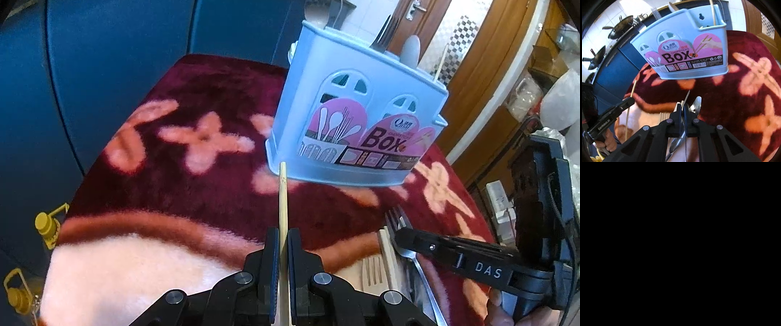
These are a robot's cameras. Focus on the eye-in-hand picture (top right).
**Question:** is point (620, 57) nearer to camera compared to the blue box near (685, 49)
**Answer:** no

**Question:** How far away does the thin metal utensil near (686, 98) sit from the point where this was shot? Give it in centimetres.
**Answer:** approx. 14.4 centimetres

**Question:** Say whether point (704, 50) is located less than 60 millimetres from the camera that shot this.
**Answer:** no

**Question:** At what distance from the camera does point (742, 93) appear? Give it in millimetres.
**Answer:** approx. 105 millimetres

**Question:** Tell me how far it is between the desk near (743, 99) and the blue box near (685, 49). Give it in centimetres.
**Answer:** approx. 13.3 centimetres

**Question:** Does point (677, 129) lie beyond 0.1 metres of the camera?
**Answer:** no

